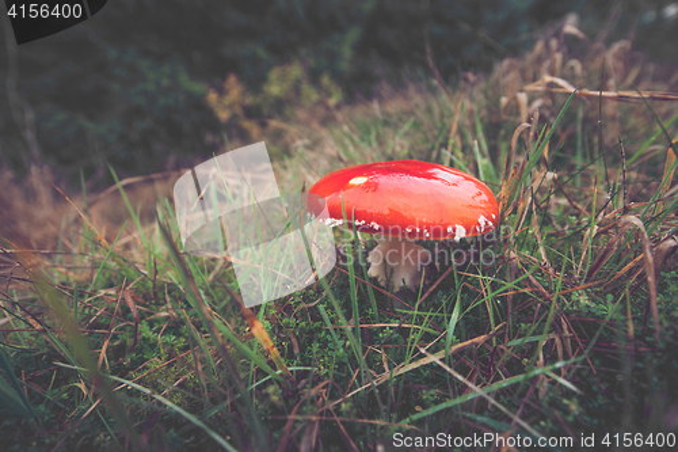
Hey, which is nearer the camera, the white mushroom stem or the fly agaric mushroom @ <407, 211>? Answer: the fly agaric mushroom
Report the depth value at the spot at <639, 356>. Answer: 16.6 centimetres
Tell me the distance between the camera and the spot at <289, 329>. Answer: 20.3 centimetres
